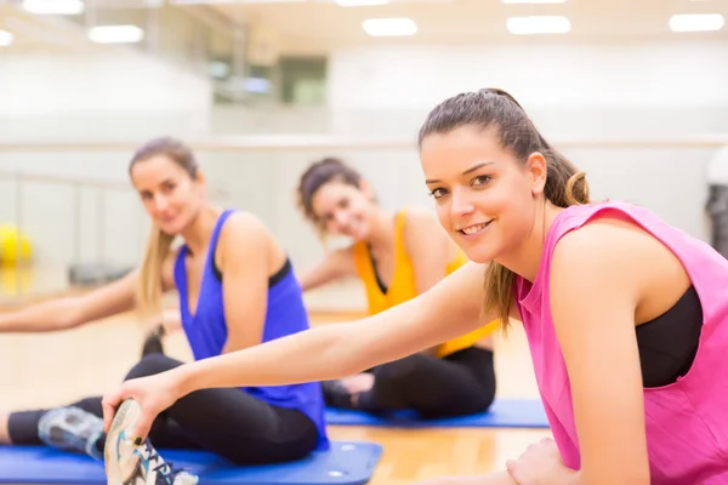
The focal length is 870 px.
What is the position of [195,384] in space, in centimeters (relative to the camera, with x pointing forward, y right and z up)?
(121, -23, -20)

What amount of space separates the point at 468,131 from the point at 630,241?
8.5 inches

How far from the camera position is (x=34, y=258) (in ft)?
25.8

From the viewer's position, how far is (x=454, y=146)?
986 mm

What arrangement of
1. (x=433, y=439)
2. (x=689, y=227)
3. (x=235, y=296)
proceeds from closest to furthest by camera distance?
(x=235, y=296)
(x=433, y=439)
(x=689, y=227)

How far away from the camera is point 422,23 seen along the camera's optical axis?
27.3 ft

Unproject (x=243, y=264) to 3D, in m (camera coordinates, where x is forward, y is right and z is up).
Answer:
(1.84, -0.26, -0.05)

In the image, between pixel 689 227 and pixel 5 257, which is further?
pixel 5 257

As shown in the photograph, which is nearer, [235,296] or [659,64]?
[235,296]

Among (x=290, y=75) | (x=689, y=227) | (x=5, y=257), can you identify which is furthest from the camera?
(x=290, y=75)

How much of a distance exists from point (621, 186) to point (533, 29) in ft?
13.2

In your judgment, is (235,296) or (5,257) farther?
(5,257)

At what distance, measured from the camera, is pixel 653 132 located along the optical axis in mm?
7344

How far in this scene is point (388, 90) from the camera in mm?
8695

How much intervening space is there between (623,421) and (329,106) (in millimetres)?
8083

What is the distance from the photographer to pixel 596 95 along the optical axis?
826cm

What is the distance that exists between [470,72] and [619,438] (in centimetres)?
809

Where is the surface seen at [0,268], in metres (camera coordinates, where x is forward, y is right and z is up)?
(7.52, -3.14, -0.23)

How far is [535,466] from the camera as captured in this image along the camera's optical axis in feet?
4.13

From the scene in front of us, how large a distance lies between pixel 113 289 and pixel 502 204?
138 cm

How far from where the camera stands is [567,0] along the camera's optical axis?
7.61 m

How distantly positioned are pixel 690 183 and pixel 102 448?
3656 mm

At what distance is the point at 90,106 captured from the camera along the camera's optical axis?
7.80m
